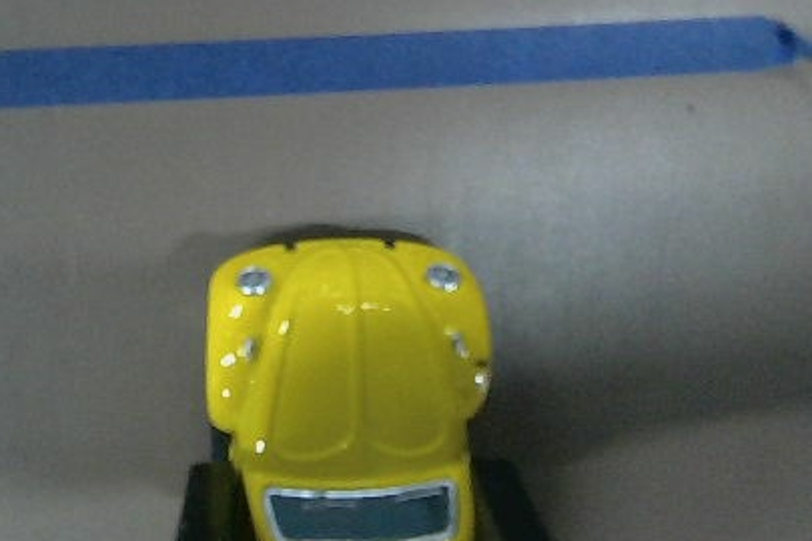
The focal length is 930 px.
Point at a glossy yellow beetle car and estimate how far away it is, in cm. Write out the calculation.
Position in the image: (347, 343)
Edges: (229, 444), (466, 444)
Size in the image = 466 − 229 = 237 px
Actual size ≈ 3.7 cm
Distance = focal length × actual size / size in the image = 930 × 3.7 / 237 = 14.5 cm
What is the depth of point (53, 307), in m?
0.170
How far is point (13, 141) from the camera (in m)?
0.166
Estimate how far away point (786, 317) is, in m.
0.182
